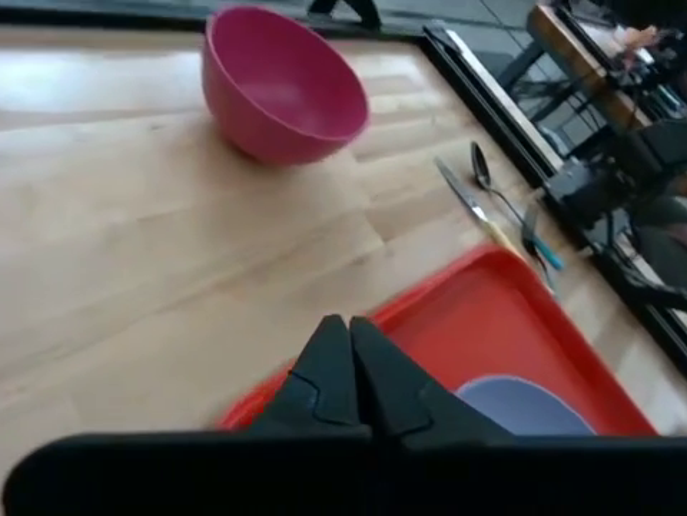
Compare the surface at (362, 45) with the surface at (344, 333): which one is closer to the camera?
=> the surface at (344, 333)
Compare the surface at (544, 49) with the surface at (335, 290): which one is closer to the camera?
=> the surface at (335, 290)
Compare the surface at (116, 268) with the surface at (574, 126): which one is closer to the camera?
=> the surface at (116, 268)
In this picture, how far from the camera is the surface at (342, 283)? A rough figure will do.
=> ~0.39 m
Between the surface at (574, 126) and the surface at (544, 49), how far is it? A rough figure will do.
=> ~1.49 m
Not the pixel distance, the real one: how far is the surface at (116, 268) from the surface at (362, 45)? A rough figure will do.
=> ~0.51 m
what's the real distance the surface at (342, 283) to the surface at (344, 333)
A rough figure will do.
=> ~0.30 m
